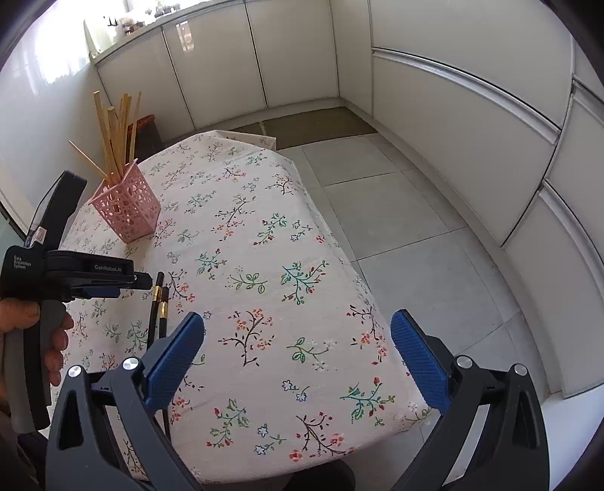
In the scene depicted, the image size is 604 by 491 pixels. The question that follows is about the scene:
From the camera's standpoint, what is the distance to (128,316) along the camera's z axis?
0.744ft

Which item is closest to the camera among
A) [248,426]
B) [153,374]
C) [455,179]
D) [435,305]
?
[153,374]

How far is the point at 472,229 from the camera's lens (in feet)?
1.76

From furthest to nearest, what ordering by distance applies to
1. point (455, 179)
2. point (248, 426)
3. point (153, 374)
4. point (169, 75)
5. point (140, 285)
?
1. point (169, 75)
2. point (455, 179)
3. point (140, 285)
4. point (248, 426)
5. point (153, 374)

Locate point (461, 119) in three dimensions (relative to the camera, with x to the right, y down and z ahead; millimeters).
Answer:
(401, -322, 399)

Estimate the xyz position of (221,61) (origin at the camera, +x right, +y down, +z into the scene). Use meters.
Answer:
(-0.365, -0.899, 0.796)

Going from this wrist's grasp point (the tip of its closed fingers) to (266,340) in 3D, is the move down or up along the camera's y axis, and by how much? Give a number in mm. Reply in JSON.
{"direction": "down", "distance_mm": 45}

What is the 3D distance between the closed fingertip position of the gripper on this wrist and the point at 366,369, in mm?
92

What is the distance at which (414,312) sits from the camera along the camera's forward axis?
445 mm

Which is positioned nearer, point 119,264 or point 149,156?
point 119,264

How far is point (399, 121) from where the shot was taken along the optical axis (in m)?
0.68

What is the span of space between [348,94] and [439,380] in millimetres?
1263

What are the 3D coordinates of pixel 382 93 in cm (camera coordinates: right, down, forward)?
(31.9, -58.8, 69.0)

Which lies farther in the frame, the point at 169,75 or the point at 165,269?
the point at 169,75

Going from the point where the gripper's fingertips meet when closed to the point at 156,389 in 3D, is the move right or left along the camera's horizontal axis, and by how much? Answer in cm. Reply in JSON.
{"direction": "left", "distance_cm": 5.0}

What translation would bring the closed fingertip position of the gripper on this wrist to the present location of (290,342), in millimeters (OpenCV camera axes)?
(-8, 44, 64)

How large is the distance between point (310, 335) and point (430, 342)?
13.1 cm

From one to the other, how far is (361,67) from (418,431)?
1.20 metres

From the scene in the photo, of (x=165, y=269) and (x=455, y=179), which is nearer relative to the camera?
(x=165, y=269)

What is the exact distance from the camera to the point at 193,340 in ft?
0.30

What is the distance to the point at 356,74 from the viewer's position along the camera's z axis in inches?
31.45

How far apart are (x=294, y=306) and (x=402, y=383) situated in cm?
12.2

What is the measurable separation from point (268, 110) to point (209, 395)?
4.217 feet

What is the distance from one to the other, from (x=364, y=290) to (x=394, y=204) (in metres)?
0.48

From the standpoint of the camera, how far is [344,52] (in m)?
0.79

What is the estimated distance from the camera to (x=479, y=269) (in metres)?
0.47

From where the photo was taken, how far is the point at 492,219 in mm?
413
